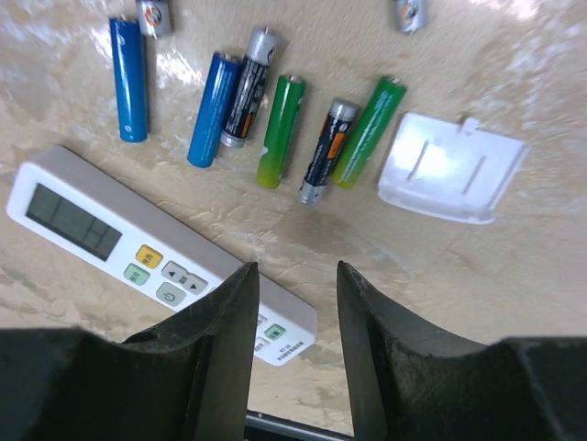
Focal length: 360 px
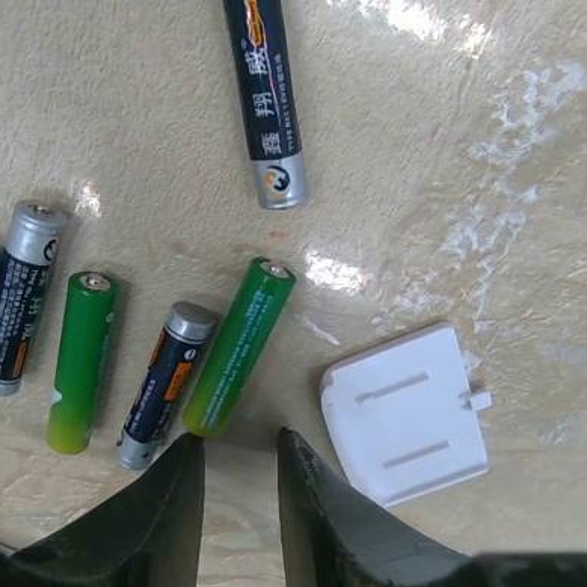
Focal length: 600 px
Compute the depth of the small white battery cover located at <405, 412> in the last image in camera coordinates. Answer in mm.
145
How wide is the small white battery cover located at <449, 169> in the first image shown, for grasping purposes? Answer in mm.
50
